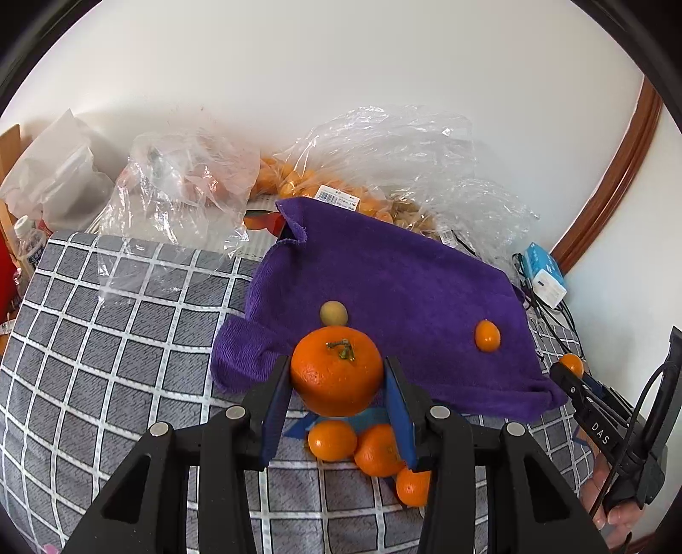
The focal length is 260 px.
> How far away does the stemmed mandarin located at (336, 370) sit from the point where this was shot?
10.2 centimetres.
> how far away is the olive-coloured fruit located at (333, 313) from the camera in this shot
21.7 centimetres.
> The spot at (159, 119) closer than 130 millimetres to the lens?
nope
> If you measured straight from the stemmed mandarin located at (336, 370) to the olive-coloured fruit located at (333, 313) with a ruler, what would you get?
Close to 11.6 centimetres.
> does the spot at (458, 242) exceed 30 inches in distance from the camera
nope
